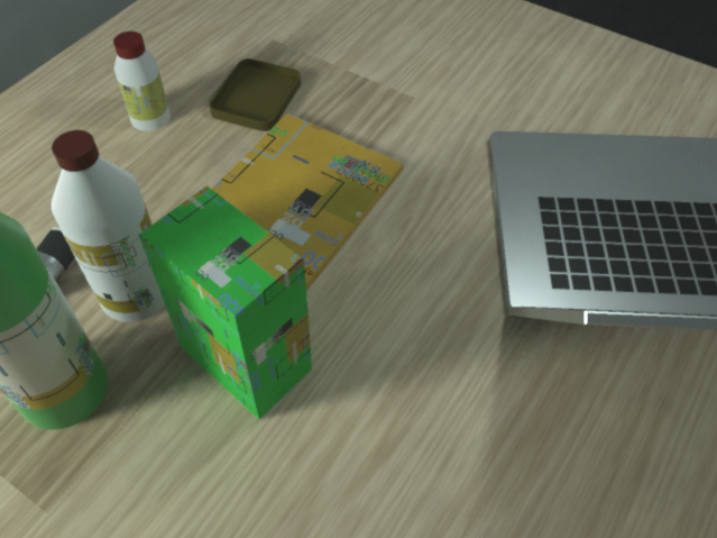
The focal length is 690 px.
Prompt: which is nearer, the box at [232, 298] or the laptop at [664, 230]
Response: The box

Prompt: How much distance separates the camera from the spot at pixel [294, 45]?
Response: 86.1 cm

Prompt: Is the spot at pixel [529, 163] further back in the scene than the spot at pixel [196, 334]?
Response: Yes

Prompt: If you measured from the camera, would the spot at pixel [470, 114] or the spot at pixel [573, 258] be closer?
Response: The spot at pixel [573, 258]

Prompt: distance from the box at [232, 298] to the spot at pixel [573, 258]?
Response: 35.4 cm

